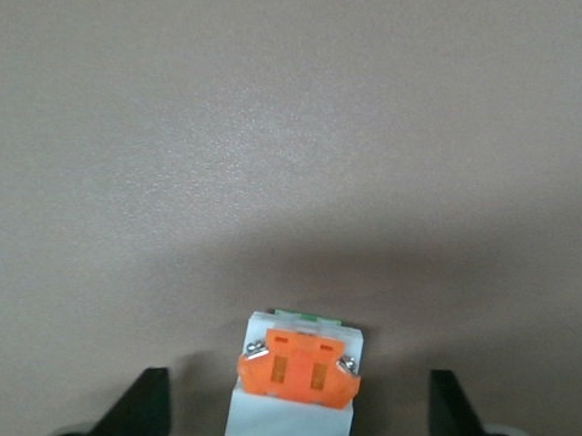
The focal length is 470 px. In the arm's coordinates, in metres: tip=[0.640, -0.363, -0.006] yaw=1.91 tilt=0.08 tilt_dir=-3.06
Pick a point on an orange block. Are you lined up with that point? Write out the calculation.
Orange block: pixel (295, 391)
Where the gripper would land: (300, 383)
Offset right in the image: about 0.000 m
Offset up in the image: about 0.006 m
Image right, in the arm's axes = (cos(yaw), sin(yaw)) = (cos(1.91), sin(1.91)) = (-0.333, 0.943)
Image up, in the arm's axes = (-sin(yaw), cos(yaw)) = (-0.943, -0.333)
Move = offset right * image right + offset up * image up = 0.000 * (-0.333, 0.943) + 0.006 * (-0.943, -0.333) = (-0.006, -0.002) m
Goal = tip + move = (0.640, -0.363) + (-0.006, -0.002) = (0.634, -0.365) m
Distance to move = sqrt((-0.006)^2 + (-0.002)^2) = 0.006 m
Lined up (within 0.02 m)? 0.006 < 0.02, so yes
